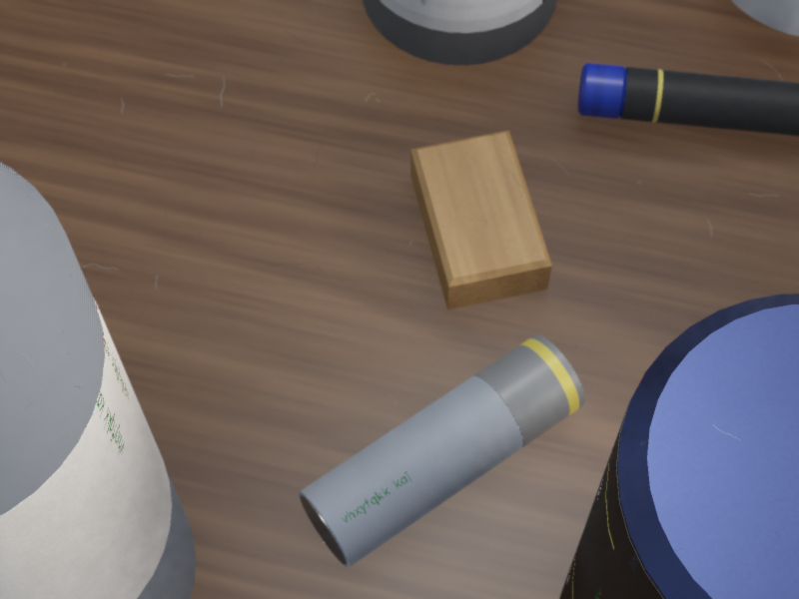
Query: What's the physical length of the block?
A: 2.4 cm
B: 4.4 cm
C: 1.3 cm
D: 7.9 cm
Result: B
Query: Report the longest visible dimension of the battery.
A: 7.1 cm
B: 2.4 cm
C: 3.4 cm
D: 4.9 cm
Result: A
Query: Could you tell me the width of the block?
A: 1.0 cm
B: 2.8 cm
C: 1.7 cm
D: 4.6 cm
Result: B
